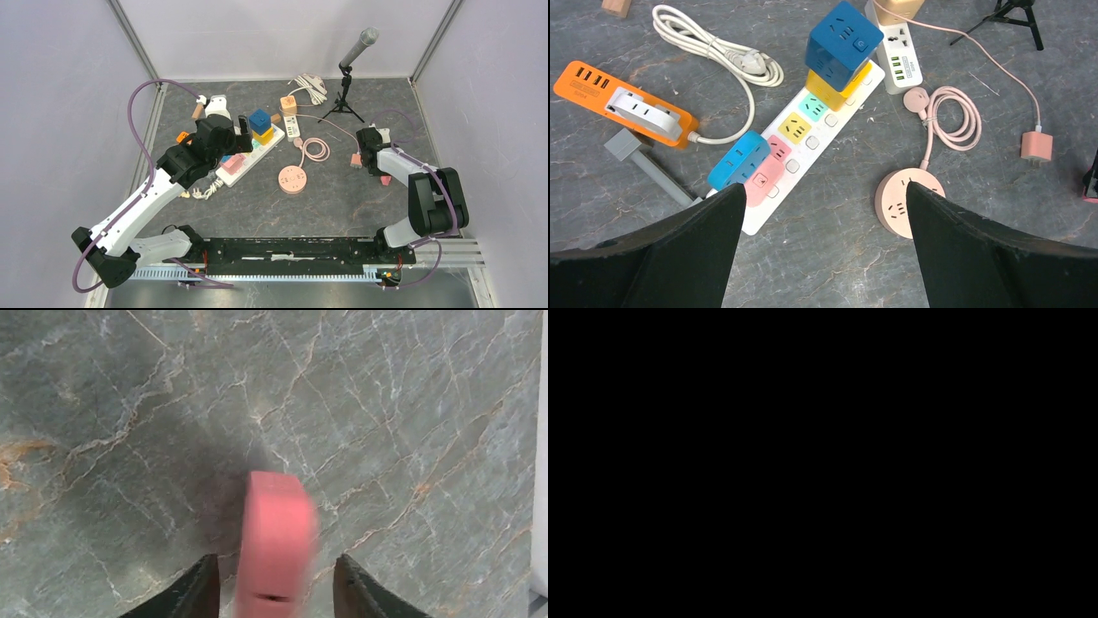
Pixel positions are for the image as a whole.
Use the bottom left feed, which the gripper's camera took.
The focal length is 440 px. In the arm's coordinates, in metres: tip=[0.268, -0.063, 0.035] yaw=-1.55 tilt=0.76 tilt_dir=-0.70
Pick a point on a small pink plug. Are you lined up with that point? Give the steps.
Small pink plug: pixel (270, 592)
Going straight down, the gripper lands at: (276, 562)
Gap right in the picture: about -0.009 m
Gap up in the picture: about -0.004 m
Picture right, in the arm's axes = (cos(yaw), sin(yaw)) = (cos(-1.55), sin(-1.55)) = (0.021, -1.000)
Picture up, in the arm's axes = (-sin(yaw), cos(yaw)) = (1.000, 0.021)
Move = gap right * picture right + gap up * picture up = -0.009 * (0.021, -1.000) + (-0.004) * (1.000, 0.021) = (-0.004, 0.009) m
Target = tip + move = (0.268, -0.063) + (-0.004, 0.009) = (0.264, -0.054) m
Length of the move = sqrt((-0.004)^2 + 0.009^2) = 0.010 m
Lined up (within 0.02 m)? 0.010 < 0.02, so yes
